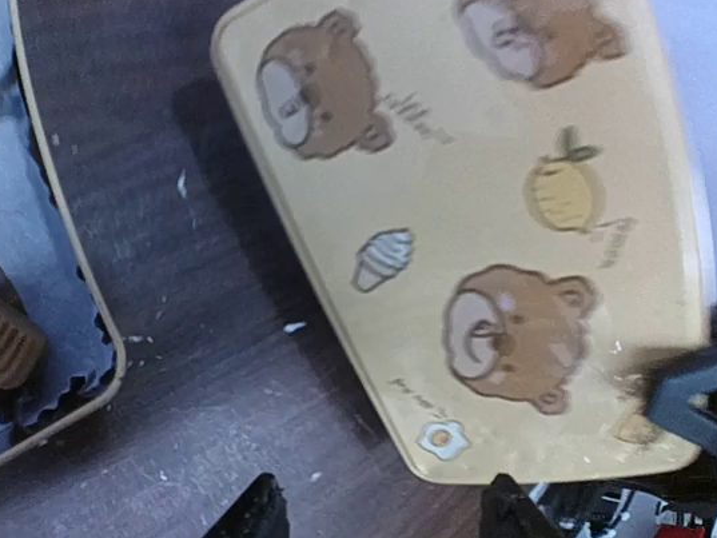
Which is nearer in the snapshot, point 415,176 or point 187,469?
point 415,176

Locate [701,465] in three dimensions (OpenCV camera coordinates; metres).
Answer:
(0.233, 0.136, 0.225)

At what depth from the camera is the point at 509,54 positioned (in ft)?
0.304

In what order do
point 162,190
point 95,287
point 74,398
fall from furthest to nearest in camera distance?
point 162,190 → point 95,287 → point 74,398

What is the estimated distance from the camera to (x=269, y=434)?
16.3 cm

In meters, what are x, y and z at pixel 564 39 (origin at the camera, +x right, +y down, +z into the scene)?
(0.047, -0.053, 0.086)

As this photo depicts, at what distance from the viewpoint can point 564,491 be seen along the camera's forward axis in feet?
0.914

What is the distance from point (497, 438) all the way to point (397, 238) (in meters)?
0.081

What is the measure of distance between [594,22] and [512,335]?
0.088m

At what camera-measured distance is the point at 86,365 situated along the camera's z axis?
0.119 meters

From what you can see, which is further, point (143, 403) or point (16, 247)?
point (143, 403)

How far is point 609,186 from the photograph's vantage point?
0.318 feet

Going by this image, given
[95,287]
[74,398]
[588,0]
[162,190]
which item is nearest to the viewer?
[588,0]

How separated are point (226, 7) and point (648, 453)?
235 millimetres

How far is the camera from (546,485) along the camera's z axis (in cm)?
27.8

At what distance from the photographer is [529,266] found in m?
0.114

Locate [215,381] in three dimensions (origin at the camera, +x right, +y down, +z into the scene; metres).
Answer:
(-0.052, 0.040, 0.154)

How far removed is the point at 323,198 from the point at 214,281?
0.184 ft

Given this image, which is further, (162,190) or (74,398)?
(162,190)

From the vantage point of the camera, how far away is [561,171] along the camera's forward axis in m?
0.100

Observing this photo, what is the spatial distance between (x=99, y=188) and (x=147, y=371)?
0.208ft

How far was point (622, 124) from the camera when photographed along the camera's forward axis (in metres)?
0.089

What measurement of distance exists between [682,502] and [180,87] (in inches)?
15.27
